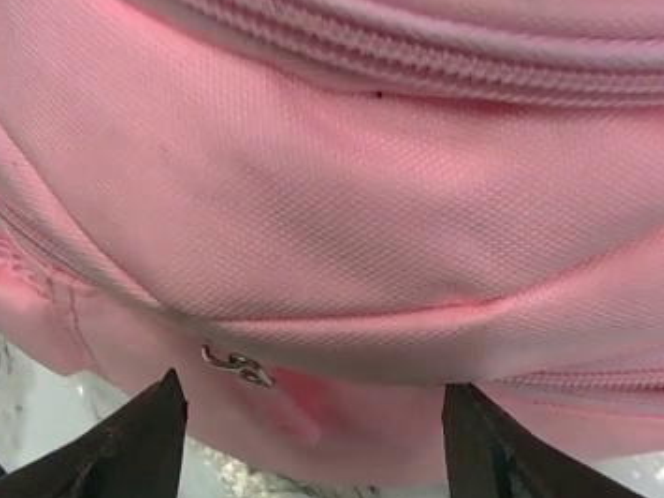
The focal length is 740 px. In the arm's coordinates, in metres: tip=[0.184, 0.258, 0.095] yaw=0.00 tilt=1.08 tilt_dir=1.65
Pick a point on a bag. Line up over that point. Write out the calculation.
Bag: pixel (333, 135)
Going straight down, the gripper lands at: (322, 404)
Gap right in the image ≈ 0.016 m
Gap up in the image ≈ 0.028 m
Image right, in the arm's axes = (cos(yaw), sin(yaw)) = (cos(0.00), sin(0.00)) = (1.000, 0.000)
Image up, in the arm's axes = (-sin(yaw), cos(yaw)) = (0.000, 1.000)
Move = gap right × image right + gap up × image up = 0.016 × (1.000, 0.000) + 0.028 × (0.000, 1.000) = (0.016, 0.028) m
New position = tip + move = (0.184, 0.258) + (0.016, 0.028) = (0.200, 0.286) m
Length of the move = √(0.016² + 0.028²) = 0.032 m
Lined up already (within 0.02 m)? 0.032 ≥ 0.02, so no
